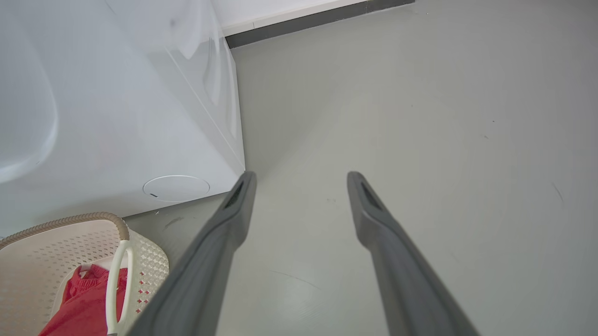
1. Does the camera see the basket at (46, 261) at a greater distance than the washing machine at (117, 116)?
Yes.
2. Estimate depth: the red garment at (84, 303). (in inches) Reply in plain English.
It's roughly 13.9 inches from the lens.
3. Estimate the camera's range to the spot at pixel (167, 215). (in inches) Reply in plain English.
The camera is 20.4 inches from the spot at pixel (167, 215).
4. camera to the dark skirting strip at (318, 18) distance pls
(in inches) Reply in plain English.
Close to 31.9 inches.
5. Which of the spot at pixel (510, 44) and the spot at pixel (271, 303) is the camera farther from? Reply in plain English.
The spot at pixel (510, 44) sits farther back.
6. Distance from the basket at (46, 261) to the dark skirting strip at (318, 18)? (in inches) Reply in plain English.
Looks like 38.6 inches.
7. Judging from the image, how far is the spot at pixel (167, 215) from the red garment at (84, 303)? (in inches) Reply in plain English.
About 8.0 inches, straight-line.
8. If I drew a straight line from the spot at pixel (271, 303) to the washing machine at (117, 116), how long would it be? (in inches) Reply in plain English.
That's roughly 14.8 inches.
